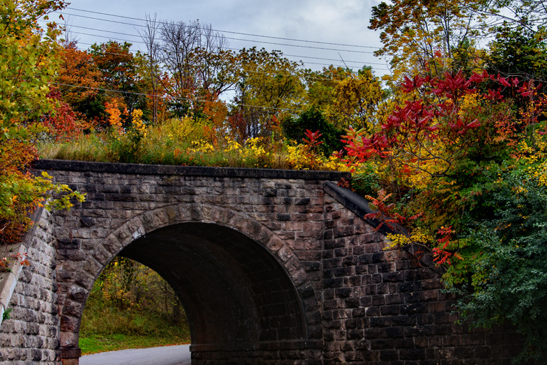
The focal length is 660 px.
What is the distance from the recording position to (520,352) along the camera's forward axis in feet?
32.7

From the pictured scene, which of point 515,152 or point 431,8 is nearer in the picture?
point 515,152

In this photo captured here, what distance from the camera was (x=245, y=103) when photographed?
1303 inches

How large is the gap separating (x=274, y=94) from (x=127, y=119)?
322 inches

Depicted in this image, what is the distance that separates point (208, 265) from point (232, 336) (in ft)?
6.50

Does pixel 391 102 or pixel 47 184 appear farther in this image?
pixel 391 102

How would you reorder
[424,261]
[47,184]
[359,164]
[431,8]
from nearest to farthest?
[47,184]
[424,261]
[359,164]
[431,8]

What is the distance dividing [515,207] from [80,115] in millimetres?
20128

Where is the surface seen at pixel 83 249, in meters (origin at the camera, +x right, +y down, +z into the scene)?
(-3.52, 1.24, 12.34)

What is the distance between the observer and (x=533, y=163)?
34.9 ft

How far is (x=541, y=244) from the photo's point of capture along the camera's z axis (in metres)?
9.53

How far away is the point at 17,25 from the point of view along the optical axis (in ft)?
30.5

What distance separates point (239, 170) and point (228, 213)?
932 mm

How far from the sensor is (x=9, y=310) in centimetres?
915

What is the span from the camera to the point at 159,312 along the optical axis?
31.2 m

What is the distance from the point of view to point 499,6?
14.4 metres

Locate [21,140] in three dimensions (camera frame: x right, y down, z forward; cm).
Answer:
(-347, -58, 912)

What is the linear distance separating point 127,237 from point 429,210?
5688 millimetres

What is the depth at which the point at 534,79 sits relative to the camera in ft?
45.7

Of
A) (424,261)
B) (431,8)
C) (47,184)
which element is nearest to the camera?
(47,184)

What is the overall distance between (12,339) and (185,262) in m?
7.76

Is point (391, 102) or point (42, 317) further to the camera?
point (391, 102)

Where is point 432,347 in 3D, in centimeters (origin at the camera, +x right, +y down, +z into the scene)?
(278, 289, 1162)
